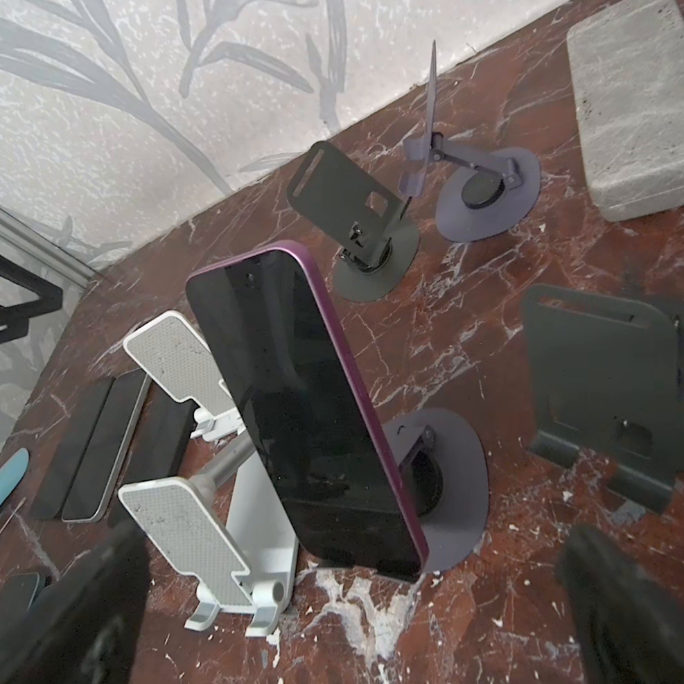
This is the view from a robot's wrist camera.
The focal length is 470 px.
Operator: If this photo were printed and then turned round through a half circle, which side would the white stand @ (238, 558) be on, right or left?
Robot: right
Operator: If the robot turns its camera a little to the right, does the white stand @ (238, 558) move toward the middle of the view?
Robot: no
Operator: Moving the grey disc-based stand @ (640, 367) the greatest distance sideways to touch a side border, which border, right or left, would it touch?
Robot: left
